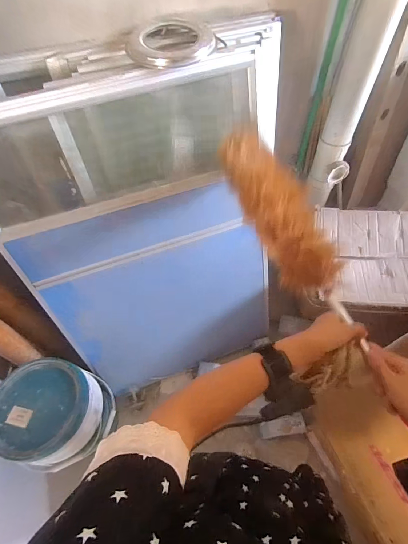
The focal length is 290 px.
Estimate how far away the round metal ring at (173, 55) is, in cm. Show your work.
Edge pixels: (125, 49), (216, 37)
Real span ≈ 21.8 cm
Apparent span = √((216 − 125)² + (49 − 37)²) = 92 px
Depth = focal length × real span ÷ apparent span = 290 × 21.8 ÷ 92 = 68.7 cm
